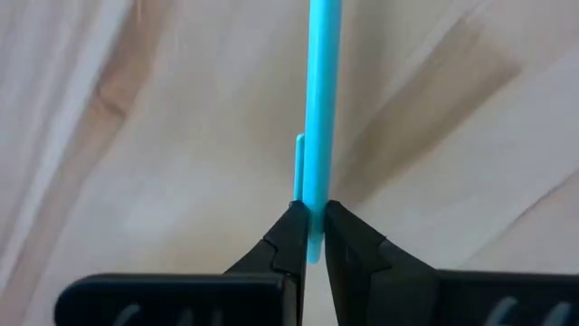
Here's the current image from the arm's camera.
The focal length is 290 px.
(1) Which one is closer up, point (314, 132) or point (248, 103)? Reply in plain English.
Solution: For point (314, 132) versus point (248, 103), closer to the camera is point (314, 132).
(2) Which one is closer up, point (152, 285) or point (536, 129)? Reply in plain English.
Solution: For point (152, 285) versus point (536, 129), closer to the camera is point (152, 285).
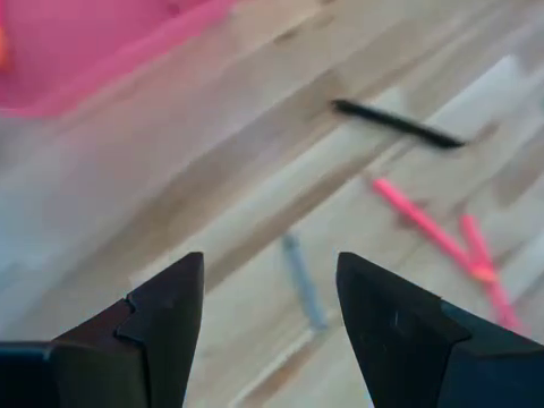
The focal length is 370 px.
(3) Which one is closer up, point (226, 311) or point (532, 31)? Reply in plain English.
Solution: For point (226, 311) versus point (532, 31), closer to the camera is point (226, 311).
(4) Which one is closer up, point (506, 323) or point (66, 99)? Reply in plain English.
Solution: For point (506, 323) versus point (66, 99), closer to the camera is point (66, 99).
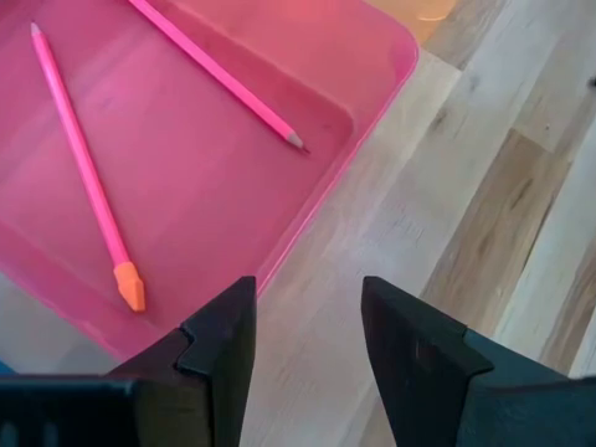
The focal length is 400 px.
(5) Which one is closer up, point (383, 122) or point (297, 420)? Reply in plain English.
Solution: For point (383, 122) versus point (297, 420), closer to the camera is point (297, 420).
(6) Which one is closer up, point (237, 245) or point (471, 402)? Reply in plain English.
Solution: For point (237, 245) versus point (471, 402), closer to the camera is point (471, 402).
